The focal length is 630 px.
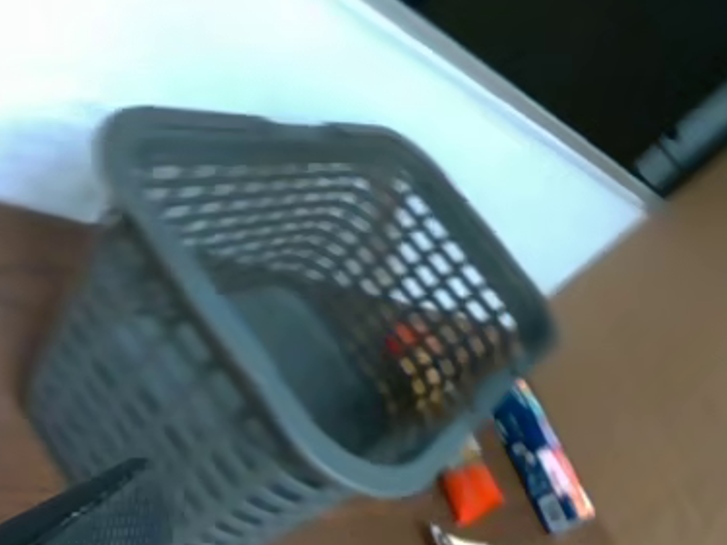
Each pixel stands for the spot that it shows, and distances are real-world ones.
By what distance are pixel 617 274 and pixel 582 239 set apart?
9.4 centimetres

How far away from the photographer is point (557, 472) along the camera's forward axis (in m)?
0.91

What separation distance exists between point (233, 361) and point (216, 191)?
23.2 cm

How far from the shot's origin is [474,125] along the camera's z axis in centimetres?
78.0

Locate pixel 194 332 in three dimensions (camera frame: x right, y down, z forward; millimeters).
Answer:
(-96, 35, 386)

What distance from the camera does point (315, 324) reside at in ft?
2.67

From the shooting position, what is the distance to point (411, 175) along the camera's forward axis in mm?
733

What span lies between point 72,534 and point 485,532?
82.0 centimetres

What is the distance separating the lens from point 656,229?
3.403 feet

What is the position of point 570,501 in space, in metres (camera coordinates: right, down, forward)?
(0.302, 0.335, 0.883)

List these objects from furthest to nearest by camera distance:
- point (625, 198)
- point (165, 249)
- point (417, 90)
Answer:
point (625, 198) → point (417, 90) → point (165, 249)

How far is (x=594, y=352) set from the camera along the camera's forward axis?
1.08 m

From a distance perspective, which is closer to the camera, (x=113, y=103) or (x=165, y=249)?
(x=165, y=249)

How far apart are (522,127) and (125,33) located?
0.47 meters

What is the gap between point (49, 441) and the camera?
0.53 m

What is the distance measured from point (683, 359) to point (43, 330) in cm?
87.6

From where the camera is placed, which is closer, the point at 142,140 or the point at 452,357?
the point at 142,140

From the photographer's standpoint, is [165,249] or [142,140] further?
[142,140]

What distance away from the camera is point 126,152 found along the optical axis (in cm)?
39.9

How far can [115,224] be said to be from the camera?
1.335 feet

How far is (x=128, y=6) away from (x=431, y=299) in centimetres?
41.9

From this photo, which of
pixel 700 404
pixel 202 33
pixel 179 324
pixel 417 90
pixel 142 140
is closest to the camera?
pixel 179 324

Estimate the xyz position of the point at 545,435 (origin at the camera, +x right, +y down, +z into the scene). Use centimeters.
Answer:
(28.1, 25.2, 94.0)
